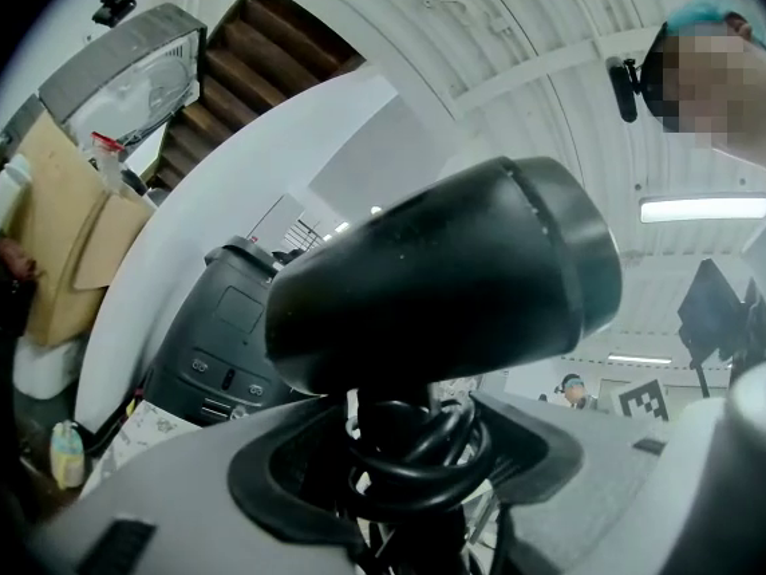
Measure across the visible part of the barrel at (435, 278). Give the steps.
Physical size ≈ 7.7 cm
Endpoints: (414, 195), (461, 377)
Size in the image = √((461 - 414)² + (377 - 195)²) = 188 px
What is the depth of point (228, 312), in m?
0.57
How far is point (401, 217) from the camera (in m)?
0.08
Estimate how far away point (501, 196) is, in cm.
6.1
